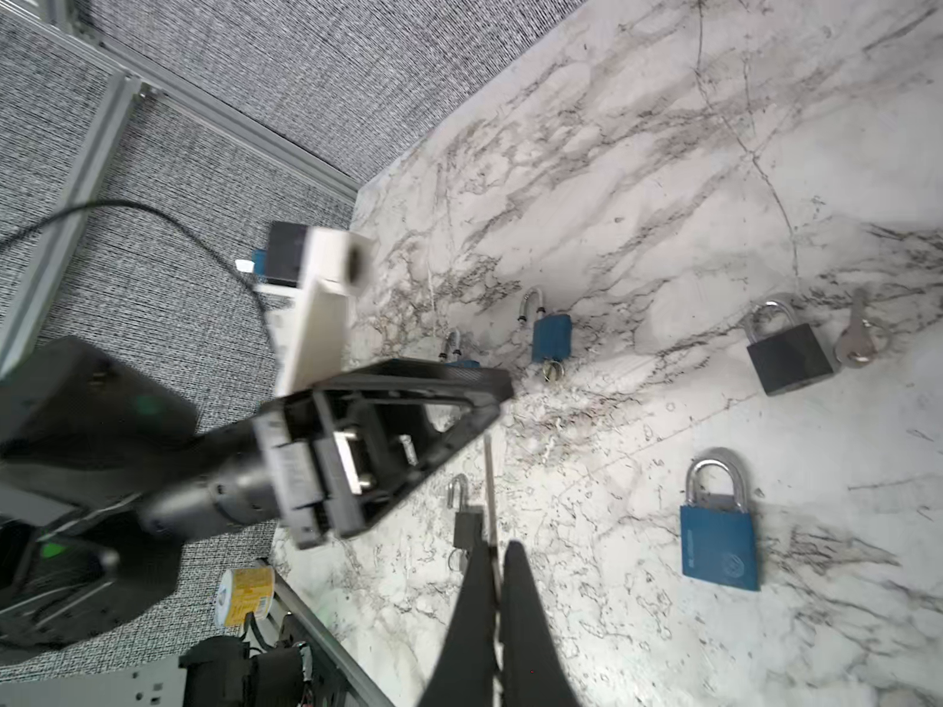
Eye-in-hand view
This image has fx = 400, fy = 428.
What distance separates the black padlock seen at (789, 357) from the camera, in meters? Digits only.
0.212
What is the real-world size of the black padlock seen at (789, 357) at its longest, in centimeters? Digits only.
5.2
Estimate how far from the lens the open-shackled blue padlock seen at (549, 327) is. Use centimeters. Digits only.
34.1
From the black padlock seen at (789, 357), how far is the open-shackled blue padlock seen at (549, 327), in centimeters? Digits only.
17.3
